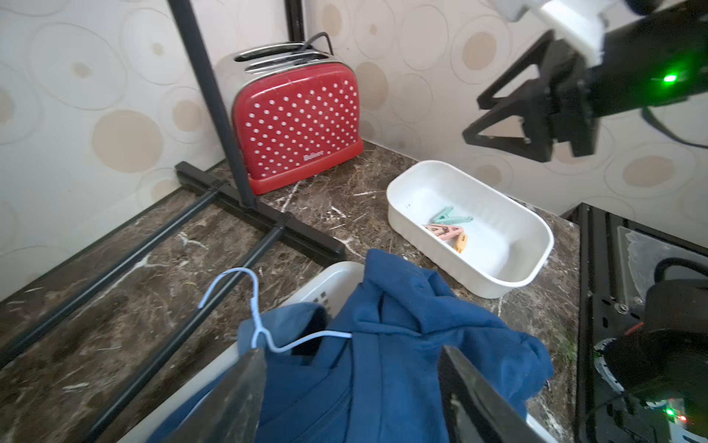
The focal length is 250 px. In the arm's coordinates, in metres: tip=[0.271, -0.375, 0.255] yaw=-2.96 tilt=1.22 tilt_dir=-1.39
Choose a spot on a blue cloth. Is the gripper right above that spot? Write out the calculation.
Blue cloth: pixel (357, 392)
Going straight down, the gripper lands at: (348, 410)
Offset right in the image ≈ 0.007 m
Offset up in the image ≈ 0.010 m
Image right, in the arm's axes = (cos(yaw), sin(yaw)) = (cos(-2.96), sin(-2.96)) = (-0.984, -0.181)
Image up, in the arm's axes = (-sin(yaw), cos(yaw)) = (0.181, -0.984)
Move = offset right × image right + offset up × image up = 0.007 × (-0.984, -0.181) + 0.010 × (0.181, -0.984) = (-0.005, -0.011) m
Goal = tip + move = (0.271, -0.375) + (-0.005, -0.011) = (0.266, -0.386) m
Distance to move = √((-0.005)² + (-0.011)²) = 0.012 m
Lined up (within 0.02 m)? 0.012 < 0.02, so yes
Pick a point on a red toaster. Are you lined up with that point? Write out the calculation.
Red toaster: pixel (288, 89)
Going straight down, the gripper lands at: (348, 410)
Offset right in the image ≈ -0.102 m
Offset up in the image ≈ 0.392 m
Image right, in the arm's axes = (cos(yaw), sin(yaw)) = (cos(-2.96), sin(-2.96)) = (-0.984, -0.181)
Image up, in the arm's axes = (-sin(yaw), cos(yaw)) = (0.181, -0.984)
Move = offset right × image right + offset up × image up = -0.102 × (-0.984, -0.181) + 0.392 × (0.181, -0.984) = (0.171, -0.367) m
Goal = tip + move = (0.271, -0.375) + (0.171, -0.367) = (0.442, -0.742) m
Distance to move = √(0.171² + (-0.367)²) = 0.405 m
Lined up (within 0.02 m)? 0.405 ≥ 0.02, so no
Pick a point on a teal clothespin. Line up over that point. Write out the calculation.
Teal clothespin: pixel (441, 219)
Going straight down, the gripper lands at: (348, 410)
Offset right in the image ≈ 0.171 m
Offset up in the image ≈ 0.290 m
Image right, in the arm's axes = (cos(yaw), sin(yaw)) = (cos(-2.96), sin(-2.96)) = (-0.984, -0.181)
Image up, in the arm's axes = (-sin(yaw), cos(yaw)) = (0.181, -0.984)
Move = offset right × image right + offset up × image up = 0.171 × (-0.984, -0.181) + 0.290 × (0.181, -0.984) = (-0.116, -0.316) m
Goal = tip + move = (0.271, -0.375) + (-0.116, -0.316) = (0.155, -0.691) m
Distance to move = √((-0.116)² + (-0.316)²) = 0.337 m
Lined up already (within 0.02 m)? 0.337 ≥ 0.02, so no
